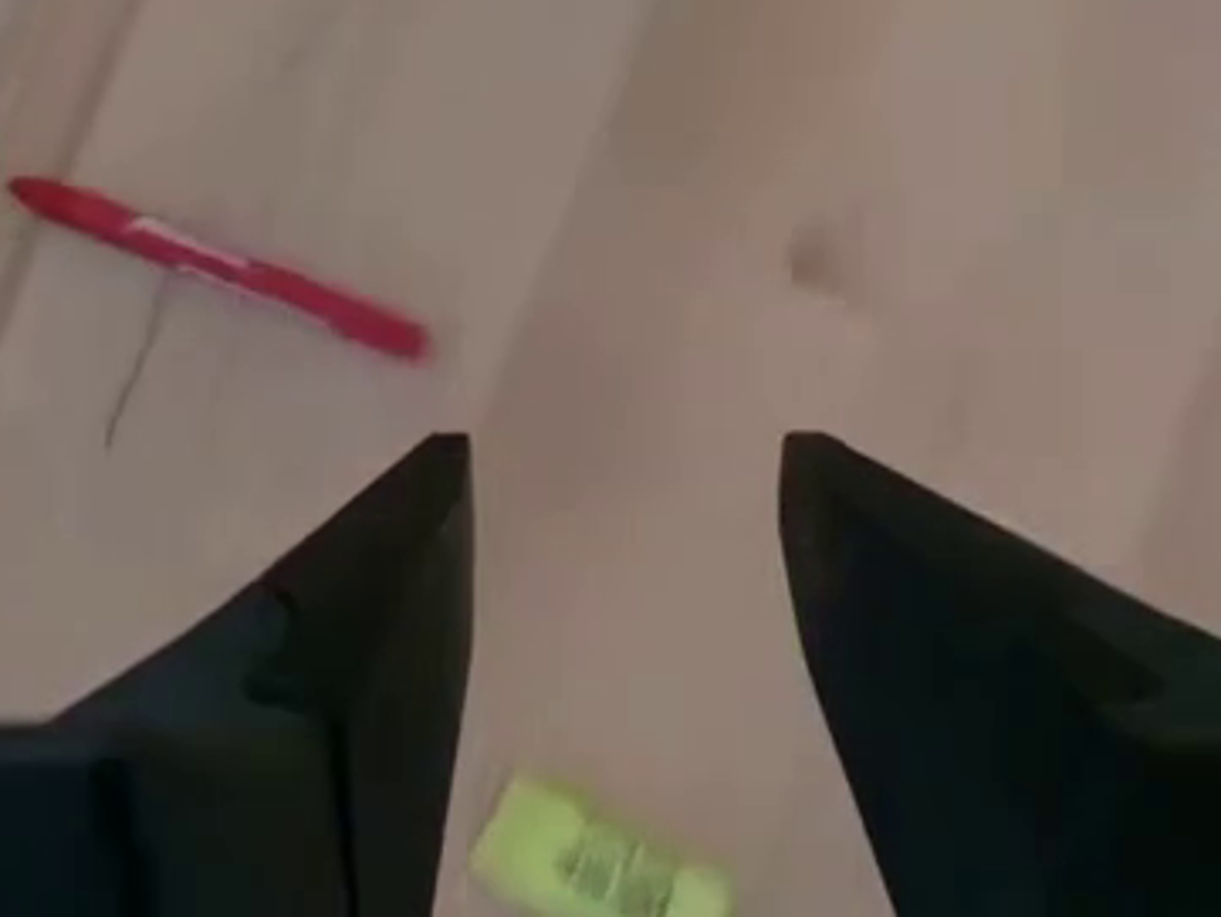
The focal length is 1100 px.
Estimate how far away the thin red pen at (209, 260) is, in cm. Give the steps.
True span ≈ 8.7 cm
Endpoints: (12, 182), (430, 348)
Span in pixels = √((430 - 12)² + (348 - 182)²) = 450 px
Distance = focal length · true span / span in pixels = 1100 · 8.7 / 450 = 21.3 cm
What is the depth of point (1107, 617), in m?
0.068
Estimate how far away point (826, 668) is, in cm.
9.3
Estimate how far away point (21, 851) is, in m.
0.036
